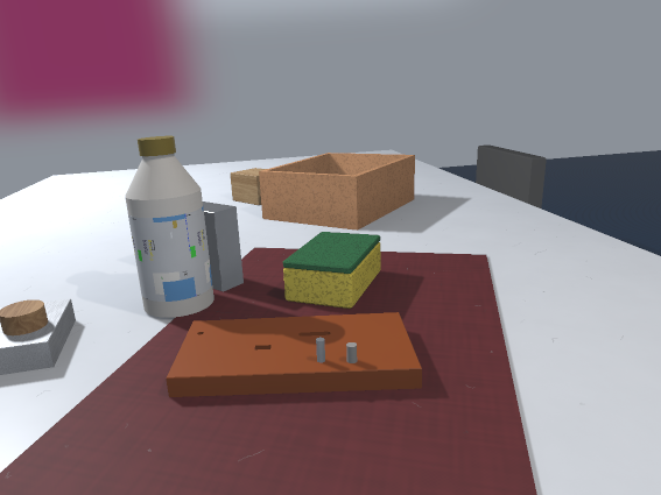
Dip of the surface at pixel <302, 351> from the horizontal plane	0°
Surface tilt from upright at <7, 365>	0°
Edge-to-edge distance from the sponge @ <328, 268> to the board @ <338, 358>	3.9 cm
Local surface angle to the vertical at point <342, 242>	90°
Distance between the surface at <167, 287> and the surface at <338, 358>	17.3 cm
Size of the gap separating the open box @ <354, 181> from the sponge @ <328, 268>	14.6 cm
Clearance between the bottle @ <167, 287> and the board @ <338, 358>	4.5 cm
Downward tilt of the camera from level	18°
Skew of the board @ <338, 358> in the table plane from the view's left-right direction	3°
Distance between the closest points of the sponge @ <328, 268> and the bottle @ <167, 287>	6.7 cm
